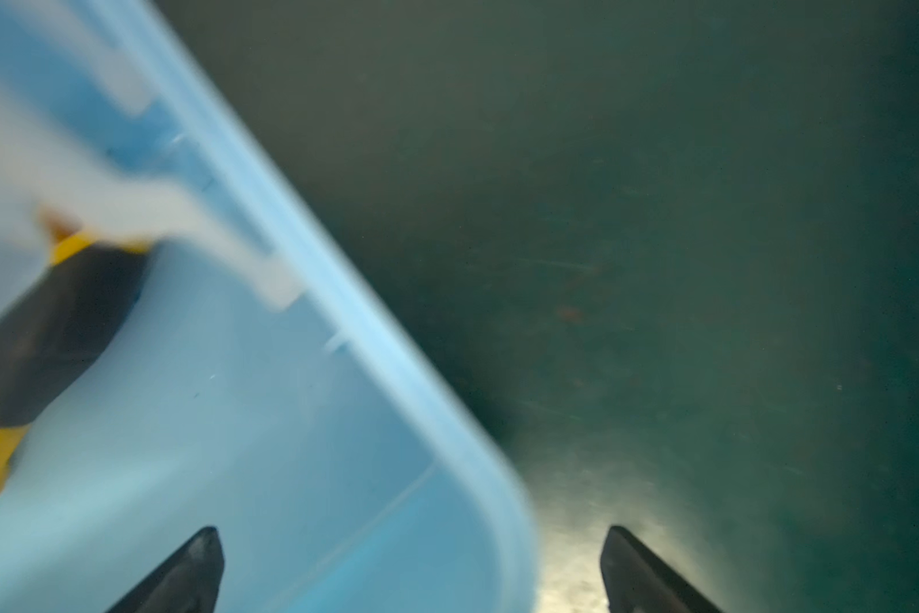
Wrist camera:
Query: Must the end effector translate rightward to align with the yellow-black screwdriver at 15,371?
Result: No.
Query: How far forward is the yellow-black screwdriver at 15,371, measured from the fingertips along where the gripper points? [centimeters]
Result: 2.7 cm.
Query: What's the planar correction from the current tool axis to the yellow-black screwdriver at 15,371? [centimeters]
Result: 10.8 cm to the left / 3.3 cm up.
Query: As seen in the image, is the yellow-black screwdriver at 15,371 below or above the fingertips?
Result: Above.
